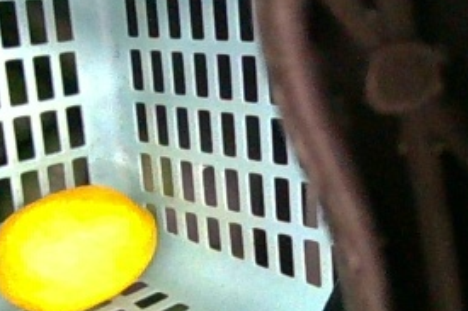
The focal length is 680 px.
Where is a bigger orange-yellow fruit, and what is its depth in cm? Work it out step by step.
Location: (79, 245)
Edges: (47, 197), (99, 302)
Size in the image = √((99 - 47)² + (302 - 197)²) = 117 px
Physical size ≈ 5.5 cm
Depth = focal length · physical size / size in the image = 680 · 5.5 / 117 = 32.0 cm
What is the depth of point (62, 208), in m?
0.310
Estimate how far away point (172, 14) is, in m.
0.321
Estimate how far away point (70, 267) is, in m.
0.306
